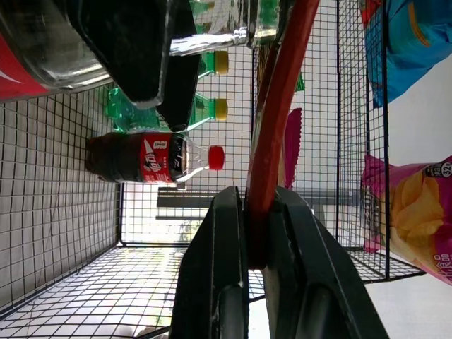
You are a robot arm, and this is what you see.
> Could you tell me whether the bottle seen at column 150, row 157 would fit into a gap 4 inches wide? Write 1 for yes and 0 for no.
1
